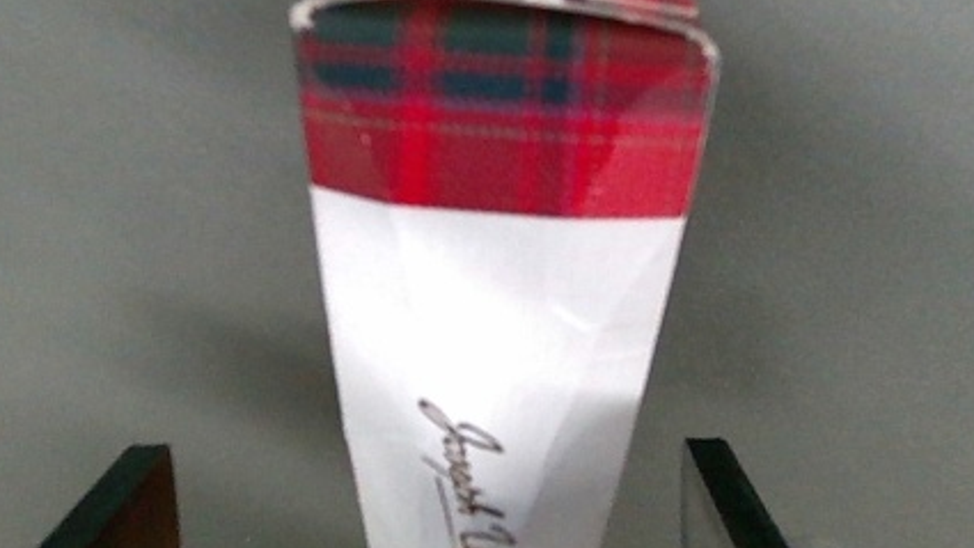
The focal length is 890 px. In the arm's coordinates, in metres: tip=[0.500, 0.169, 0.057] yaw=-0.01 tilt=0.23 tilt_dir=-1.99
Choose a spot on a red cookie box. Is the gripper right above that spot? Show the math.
Red cookie box: pixel (493, 292)
Where the gripper would land: (421, 452)
Error right in the picture: about 0.017 m
Error up in the picture: about 0.061 m
Picture right, in the arm's axes = (cos(yaw), sin(yaw)) = (cos(-0.01), sin(-0.01)) = (1.000, -0.010)
Picture up, in the arm's axes = (-sin(yaw), cos(yaw)) = (0.010, 1.000)
Move = error right * picture right + error up * picture up = 0.017 * (1.000, -0.010) + 0.061 * (0.010, 1.000) = (0.018, 0.061) m
Target = tip + move = (0.500, 0.169) + (0.018, 0.061) = (0.518, 0.230) m
Distance to move = sqrt(0.018^2 + 0.061^2) = 0.064 m
Lined up (within 0.02 m)? 0.064 >= 0.02, so no
